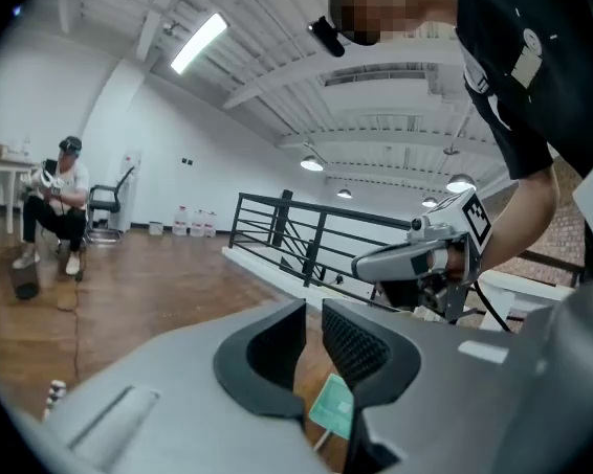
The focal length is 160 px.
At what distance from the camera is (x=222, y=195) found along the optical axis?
10.792 ft

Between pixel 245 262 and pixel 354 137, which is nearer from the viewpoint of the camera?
pixel 245 262

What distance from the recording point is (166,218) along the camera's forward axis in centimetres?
250.6

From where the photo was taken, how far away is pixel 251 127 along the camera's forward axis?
3.165m

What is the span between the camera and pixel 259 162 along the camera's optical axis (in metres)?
3.753

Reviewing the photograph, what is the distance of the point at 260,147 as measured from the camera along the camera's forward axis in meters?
3.591

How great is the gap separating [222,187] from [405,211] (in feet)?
19.528

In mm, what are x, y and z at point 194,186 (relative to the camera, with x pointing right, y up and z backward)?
(-2027, 955, -2766)

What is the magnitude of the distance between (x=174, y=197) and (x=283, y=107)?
276.6 cm

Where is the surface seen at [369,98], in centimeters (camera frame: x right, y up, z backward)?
(95.1, 186.7, -154.1)

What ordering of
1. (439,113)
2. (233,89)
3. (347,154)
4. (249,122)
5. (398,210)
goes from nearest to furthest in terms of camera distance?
(439,113), (233,89), (249,122), (347,154), (398,210)

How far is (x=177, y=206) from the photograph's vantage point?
2.624 metres

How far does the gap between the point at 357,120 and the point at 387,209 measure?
387.2cm

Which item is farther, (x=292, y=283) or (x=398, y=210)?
(x=398, y=210)

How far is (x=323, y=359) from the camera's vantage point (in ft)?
2.737

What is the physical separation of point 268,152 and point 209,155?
161.5 centimetres

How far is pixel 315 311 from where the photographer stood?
4.565 feet
